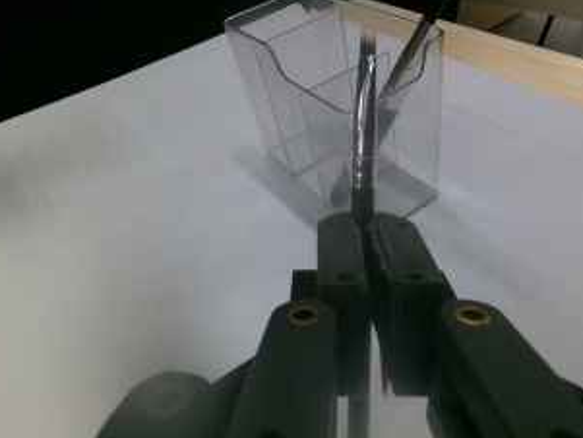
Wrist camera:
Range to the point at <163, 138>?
About 0.379m.
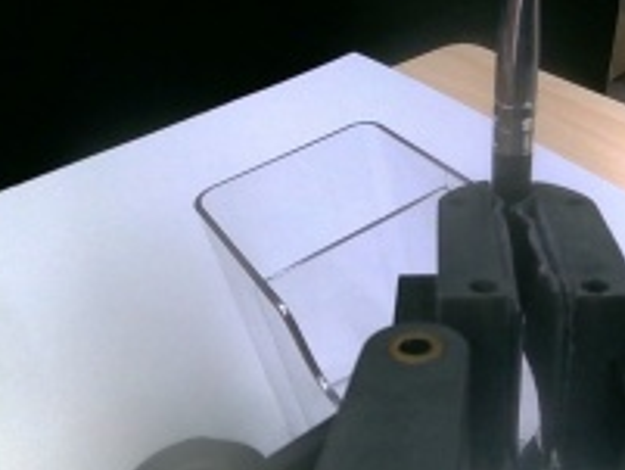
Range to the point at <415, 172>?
About 0.201m.
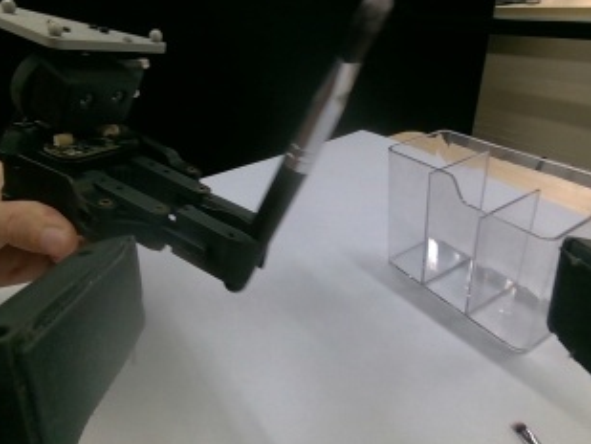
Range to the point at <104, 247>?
About 0.082m.
